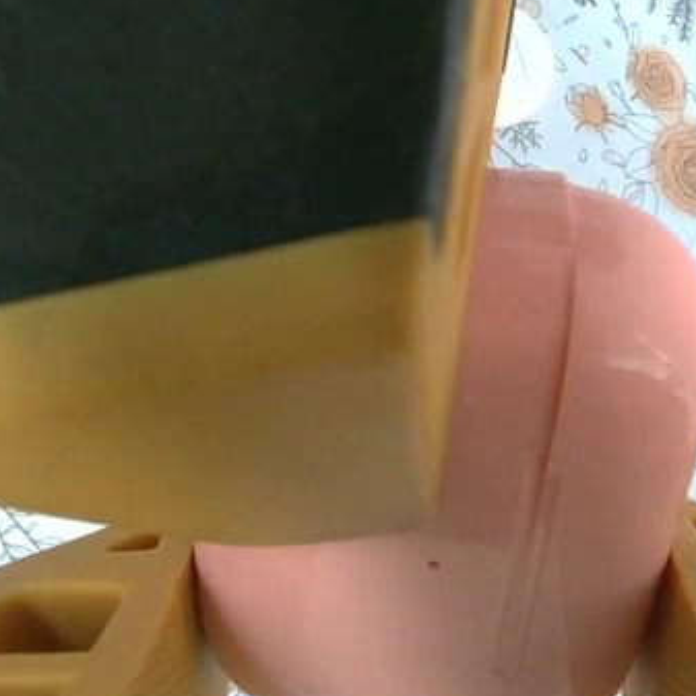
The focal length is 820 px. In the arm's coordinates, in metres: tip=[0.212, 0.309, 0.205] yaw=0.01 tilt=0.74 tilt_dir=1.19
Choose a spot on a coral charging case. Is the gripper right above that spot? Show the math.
Coral charging case: pixel (486, 624)
Where the gripper would land: (426, 542)
Gap right in the picture ≈ -0.003 m
Gap up in the picture ≈ -0.004 m
Picture right, in the arm's axes = (cos(yaw), sin(yaw)) = (cos(0.01), sin(0.01)) = (1.000, 0.010)
Picture up, in the arm's axes = (-sin(yaw), cos(yaw)) = (-0.010, 1.000)
Move = gap right · picture right + gap up · picture up = -0.003 · (1.000, 0.010) + (-0.004) · (-0.010, 1.000) = (-0.003, -0.004) m
New position = tip + move = (0.212, 0.309) + (-0.003, -0.004) = (0.209, 0.305) m
Distance to move = √((-0.003)² + (-0.004)²) = 0.005 m
Lined up (within 0.02 m)? 0.005 < 0.02, so yes
